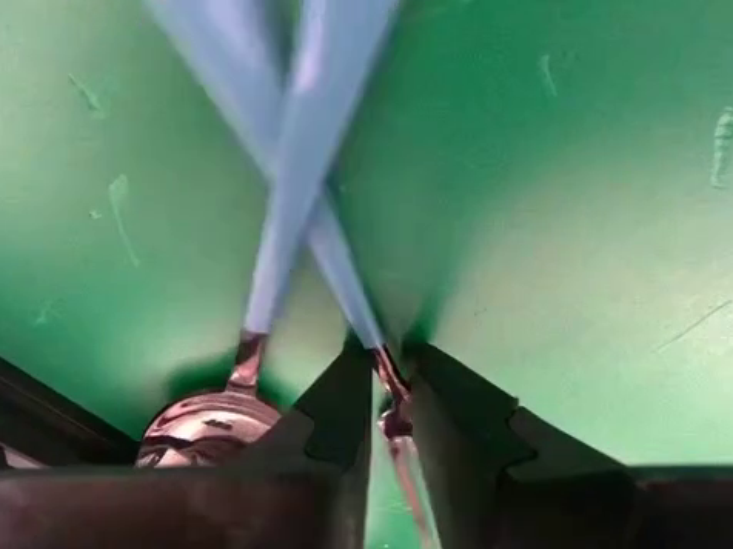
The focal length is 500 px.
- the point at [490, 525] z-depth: 62 mm
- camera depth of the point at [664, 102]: 66 mm
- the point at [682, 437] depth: 110 mm
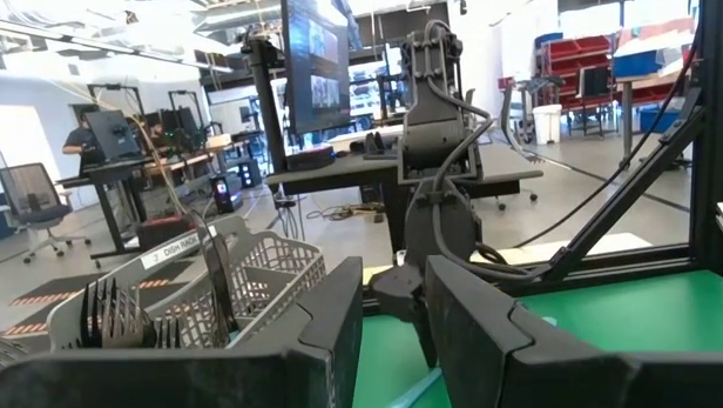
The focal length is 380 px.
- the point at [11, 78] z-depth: 4228 mm
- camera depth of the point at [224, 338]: 393 mm
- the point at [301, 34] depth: 1040 mm
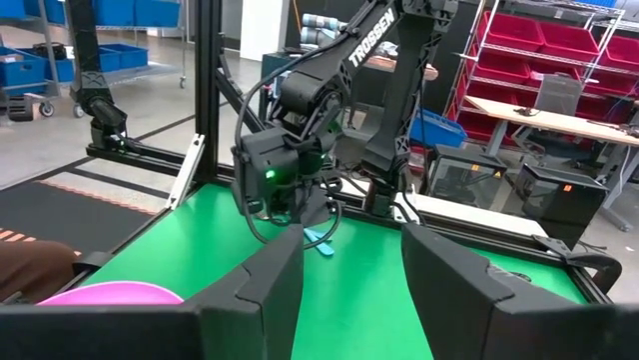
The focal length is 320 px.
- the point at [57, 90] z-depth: 2958 mm
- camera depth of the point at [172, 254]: 468 mm
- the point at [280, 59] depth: 2502 mm
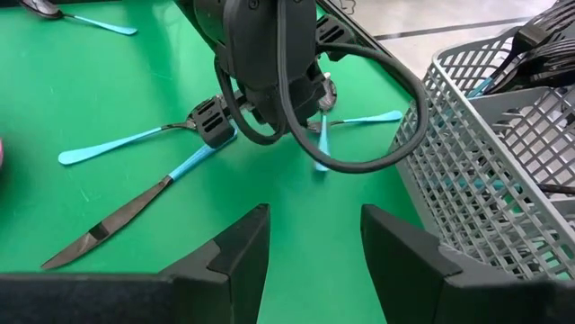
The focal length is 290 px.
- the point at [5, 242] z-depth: 262 mm
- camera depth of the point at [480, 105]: 264 mm
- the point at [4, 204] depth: 284 mm
